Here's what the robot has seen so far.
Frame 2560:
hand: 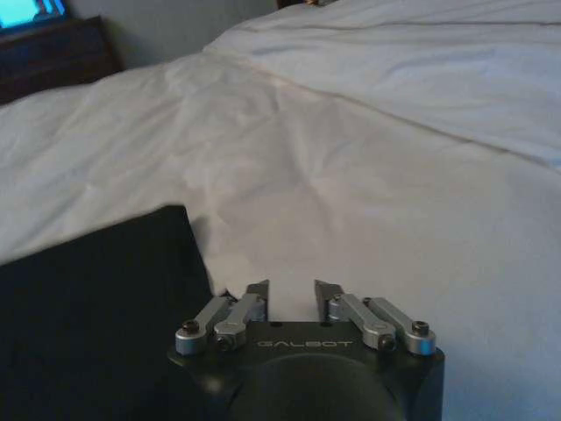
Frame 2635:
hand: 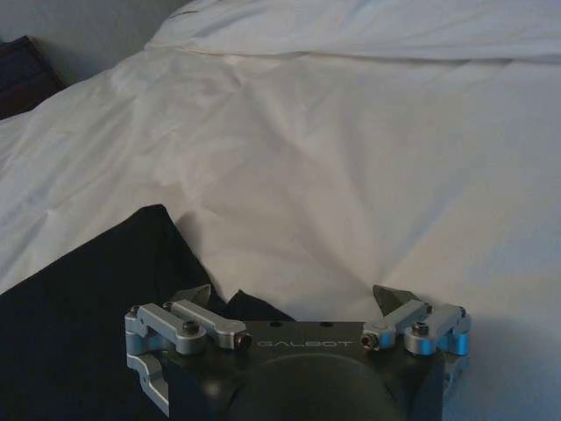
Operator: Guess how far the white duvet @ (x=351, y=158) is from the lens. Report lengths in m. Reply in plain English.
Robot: Depth: 0.29 m.
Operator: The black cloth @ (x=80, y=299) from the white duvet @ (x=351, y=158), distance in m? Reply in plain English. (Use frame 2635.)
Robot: Just about 0.25 m.
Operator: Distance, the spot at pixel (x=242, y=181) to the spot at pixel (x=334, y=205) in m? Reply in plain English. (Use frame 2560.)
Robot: My estimate is 0.13 m.
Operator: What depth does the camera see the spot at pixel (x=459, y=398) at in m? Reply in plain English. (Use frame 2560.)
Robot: I'd estimate 0.18 m.
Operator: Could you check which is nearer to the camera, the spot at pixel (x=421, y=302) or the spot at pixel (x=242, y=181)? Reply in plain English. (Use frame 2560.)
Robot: The spot at pixel (x=421, y=302) is nearer the lens.
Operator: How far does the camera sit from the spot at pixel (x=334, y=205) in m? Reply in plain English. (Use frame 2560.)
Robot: About 0.33 m from the camera.
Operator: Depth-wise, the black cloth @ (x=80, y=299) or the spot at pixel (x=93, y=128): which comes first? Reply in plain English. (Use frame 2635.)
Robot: The nearer one is the black cloth @ (x=80, y=299).
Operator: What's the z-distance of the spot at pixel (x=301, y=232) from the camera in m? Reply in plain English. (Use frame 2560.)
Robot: I'd say 0.32 m.
